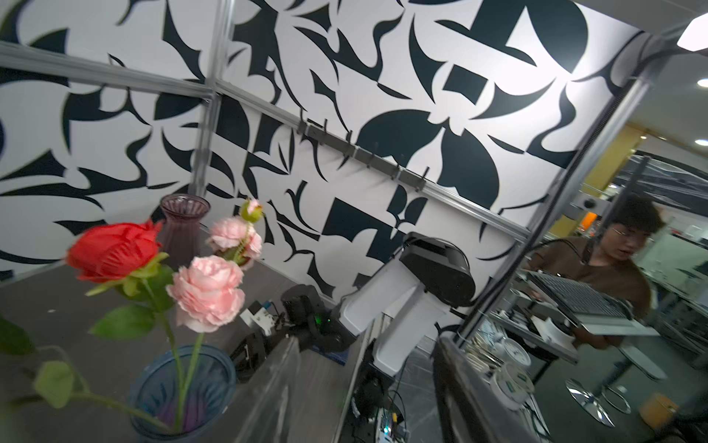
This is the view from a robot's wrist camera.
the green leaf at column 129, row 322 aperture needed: 0.032 meters
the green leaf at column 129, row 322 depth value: 0.264 meters
